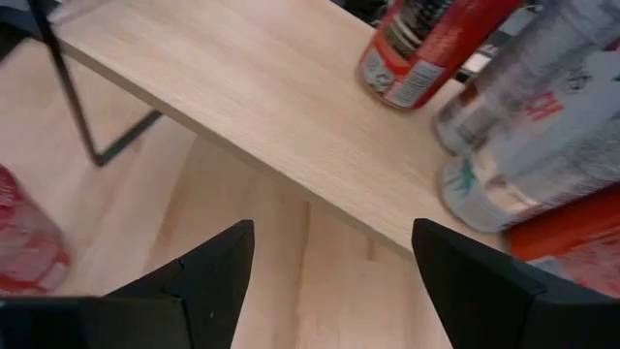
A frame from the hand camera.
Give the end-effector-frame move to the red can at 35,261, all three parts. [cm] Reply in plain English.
Looks like 18.0 cm to the left, 6.1 cm down and 6.5 cm forward.
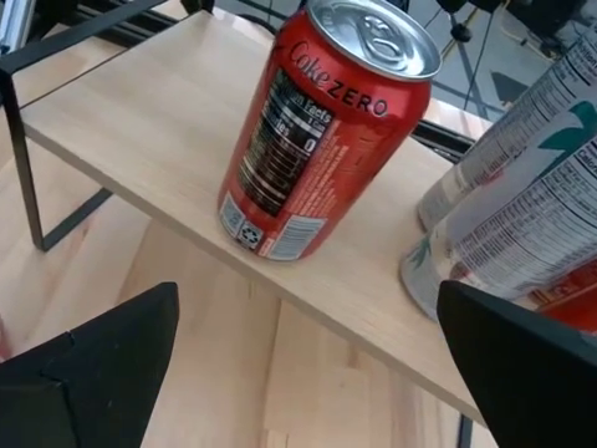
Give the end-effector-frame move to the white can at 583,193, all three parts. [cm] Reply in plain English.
Looks like 10.9 cm to the right, 1.4 cm up and 5.4 cm forward.
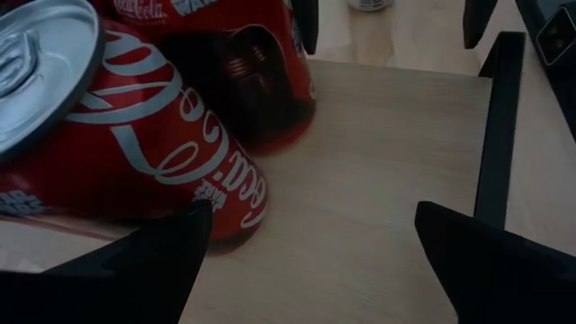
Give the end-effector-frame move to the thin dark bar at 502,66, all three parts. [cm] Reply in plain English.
Looks like 9.4 cm to the right, 5.2 cm up and 5.4 cm forward.
